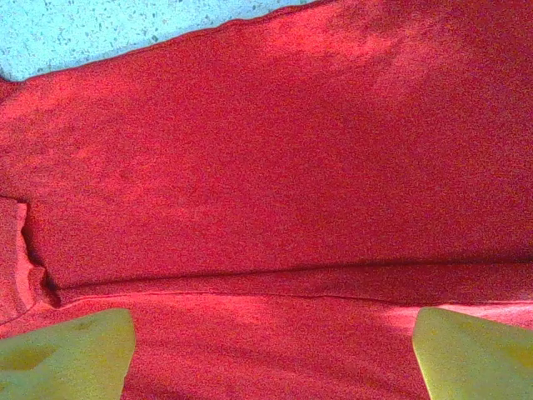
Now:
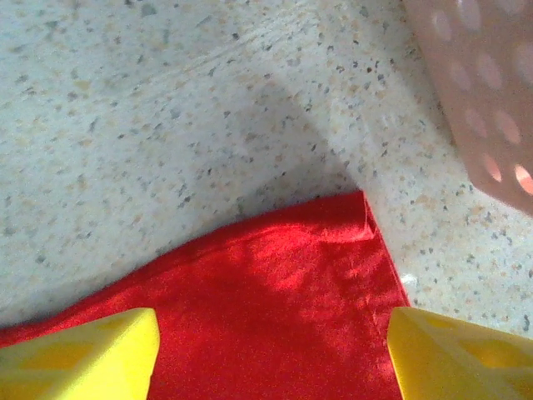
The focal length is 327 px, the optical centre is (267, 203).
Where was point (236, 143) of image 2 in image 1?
out of view
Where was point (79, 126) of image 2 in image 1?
out of view
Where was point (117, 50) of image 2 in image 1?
out of view
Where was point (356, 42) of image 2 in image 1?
out of view
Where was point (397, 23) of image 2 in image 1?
out of view
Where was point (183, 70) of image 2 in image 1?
out of view
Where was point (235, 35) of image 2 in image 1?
out of view
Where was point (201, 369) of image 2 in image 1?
[417, 104]
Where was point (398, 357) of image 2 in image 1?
on the gripper
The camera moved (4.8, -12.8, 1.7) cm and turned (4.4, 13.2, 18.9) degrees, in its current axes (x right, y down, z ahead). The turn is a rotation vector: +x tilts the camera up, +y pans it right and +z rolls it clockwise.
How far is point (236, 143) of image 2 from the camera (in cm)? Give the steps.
Match in image 1: out of view, so can't triangulate
Depth by eye ≈ 12.4 cm
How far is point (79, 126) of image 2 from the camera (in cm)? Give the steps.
Match in image 1: out of view, so can't triangulate
Depth by eye ≈ 12.6 cm
